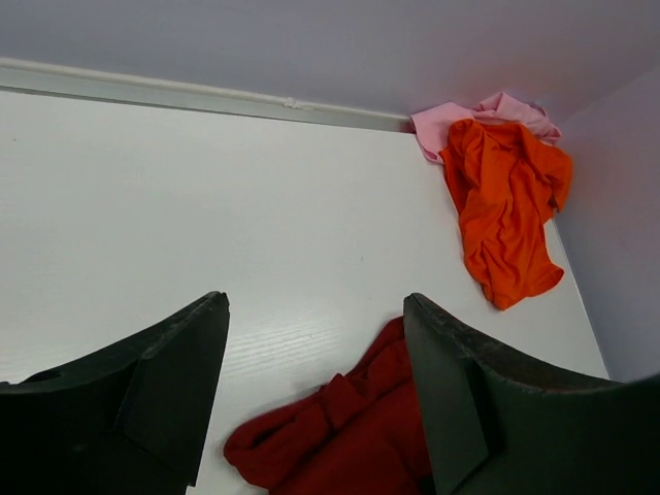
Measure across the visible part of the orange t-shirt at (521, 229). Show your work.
True span ≈ 28.6 cm
Endpoints: (497, 125), (537, 294)
Span in pixels = √((537 − 497)² + (294 − 125)²) = 174 px
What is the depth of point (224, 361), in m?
0.39
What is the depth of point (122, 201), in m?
0.39
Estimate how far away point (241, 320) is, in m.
0.41
